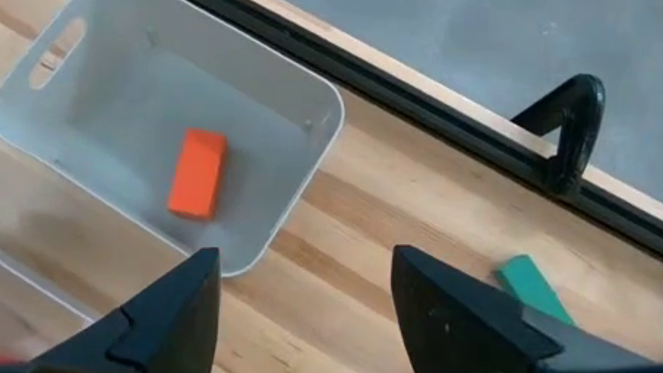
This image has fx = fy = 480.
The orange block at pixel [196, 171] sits 33.4 centimeters from the camera.
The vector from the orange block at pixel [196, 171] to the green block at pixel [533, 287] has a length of 25.1 centimeters.
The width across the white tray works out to 20.9 centimeters.
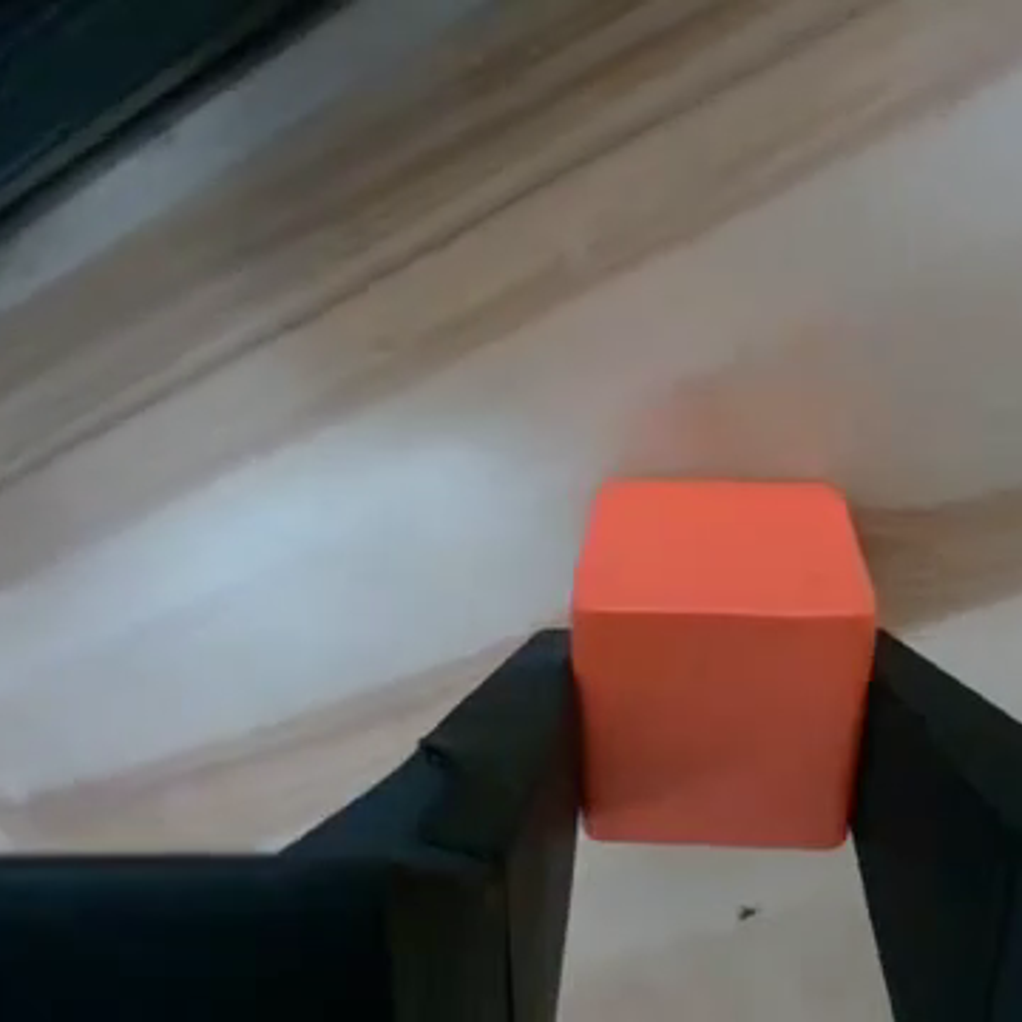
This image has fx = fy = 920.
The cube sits 8.9 centimeters from the camera.
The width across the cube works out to 2.9 centimeters.
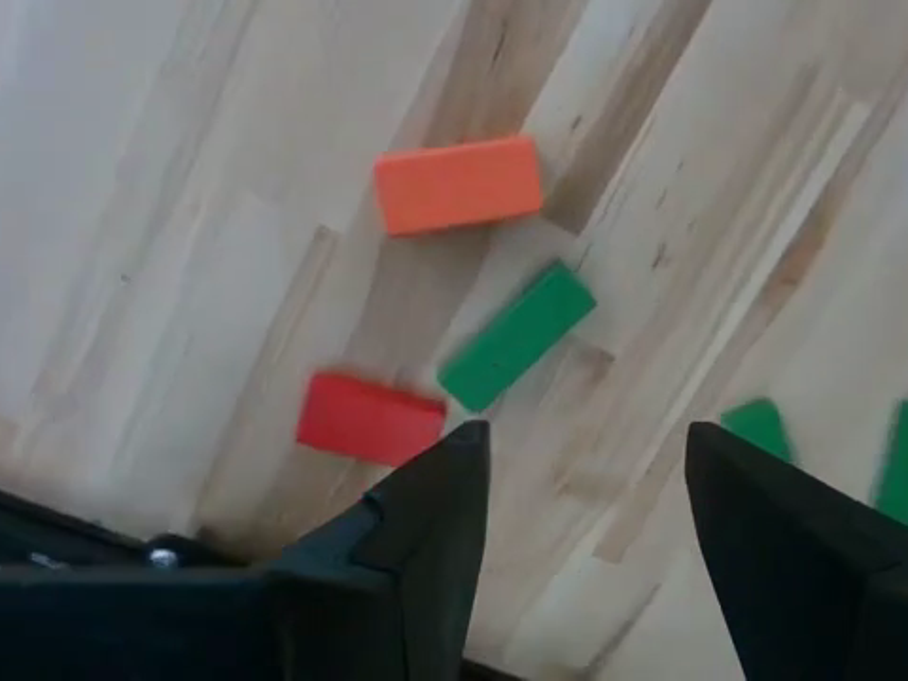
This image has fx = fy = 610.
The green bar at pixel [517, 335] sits 26.8 centimeters from the camera.
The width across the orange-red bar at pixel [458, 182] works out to 3.0 centimeters.
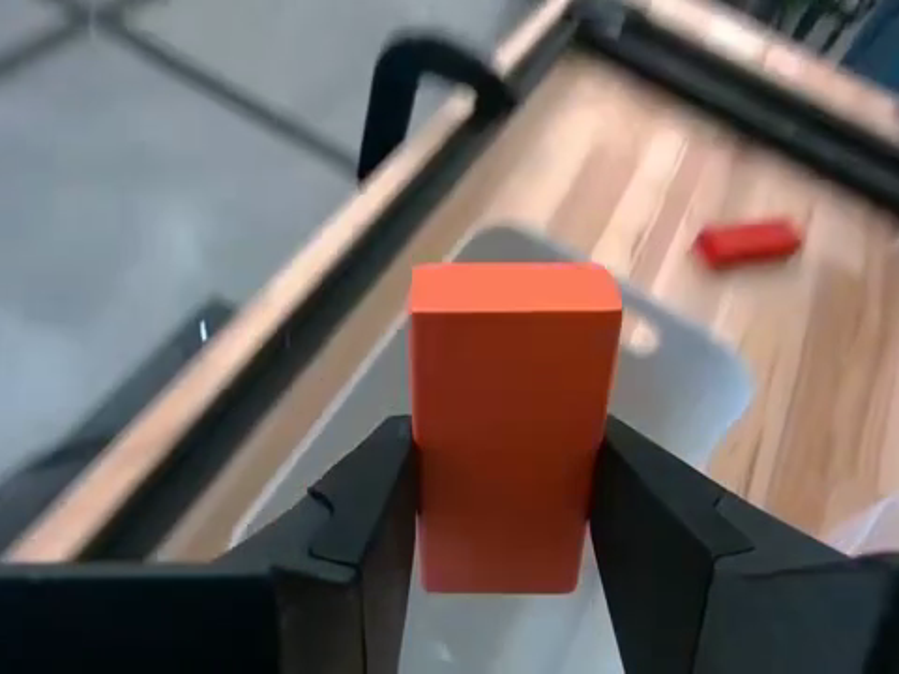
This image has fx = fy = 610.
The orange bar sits 9.0 centimeters from the camera.
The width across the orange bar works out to 2.9 centimeters.
